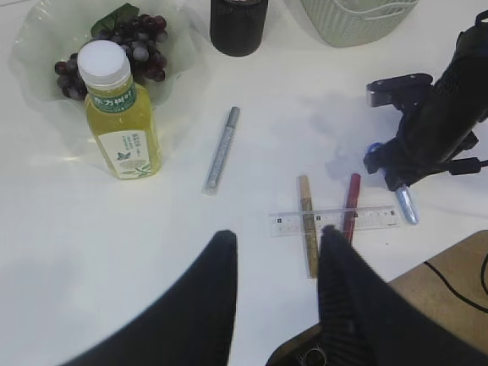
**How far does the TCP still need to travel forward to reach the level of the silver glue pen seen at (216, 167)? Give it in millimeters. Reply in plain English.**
Only counting the approach direction, the silver glue pen seen at (216, 167) is forward of the fingertip plane by 385 mm.

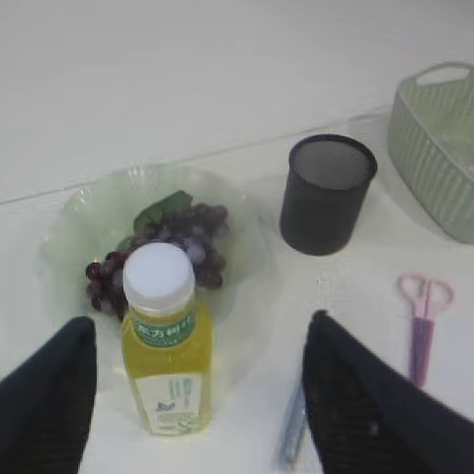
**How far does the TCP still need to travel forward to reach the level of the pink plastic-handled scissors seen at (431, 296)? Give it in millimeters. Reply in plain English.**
Only counting the approach direction, the pink plastic-handled scissors seen at (431, 296) is forward of the fingertip plane by 326 mm.

